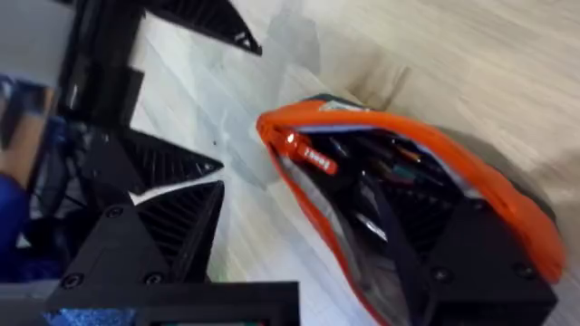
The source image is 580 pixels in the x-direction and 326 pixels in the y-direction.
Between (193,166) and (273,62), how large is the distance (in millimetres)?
158

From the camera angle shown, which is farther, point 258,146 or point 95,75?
point 258,146

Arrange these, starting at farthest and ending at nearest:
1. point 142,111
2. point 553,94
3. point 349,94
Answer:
point 142,111 > point 349,94 > point 553,94

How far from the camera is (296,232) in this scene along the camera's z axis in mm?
335

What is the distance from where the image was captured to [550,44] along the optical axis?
0.213 m

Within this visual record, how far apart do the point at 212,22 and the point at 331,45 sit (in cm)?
12.0

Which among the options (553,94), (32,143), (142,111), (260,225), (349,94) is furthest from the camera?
(32,143)

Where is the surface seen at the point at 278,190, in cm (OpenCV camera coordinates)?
(-1.6, 3.5, 35.2)

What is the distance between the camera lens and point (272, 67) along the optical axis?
365 millimetres

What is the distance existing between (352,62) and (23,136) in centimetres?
160.0

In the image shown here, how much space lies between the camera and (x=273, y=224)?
35.5 cm

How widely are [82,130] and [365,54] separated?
24.2 cm

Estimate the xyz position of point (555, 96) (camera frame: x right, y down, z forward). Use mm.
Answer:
(166, -39, 210)

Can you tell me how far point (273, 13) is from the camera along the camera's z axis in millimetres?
367

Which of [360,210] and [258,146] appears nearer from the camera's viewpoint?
[360,210]

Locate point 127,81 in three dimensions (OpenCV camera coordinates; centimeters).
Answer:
(-14.0, -6.4, 27.9)

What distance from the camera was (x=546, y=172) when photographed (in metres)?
0.210

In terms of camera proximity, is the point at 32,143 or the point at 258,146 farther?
the point at 32,143

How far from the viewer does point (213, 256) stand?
0.415 meters

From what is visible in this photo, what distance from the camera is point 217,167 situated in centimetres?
27.5

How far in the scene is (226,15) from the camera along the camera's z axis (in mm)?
248

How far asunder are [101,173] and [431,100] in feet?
0.861

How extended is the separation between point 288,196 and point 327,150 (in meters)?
0.123
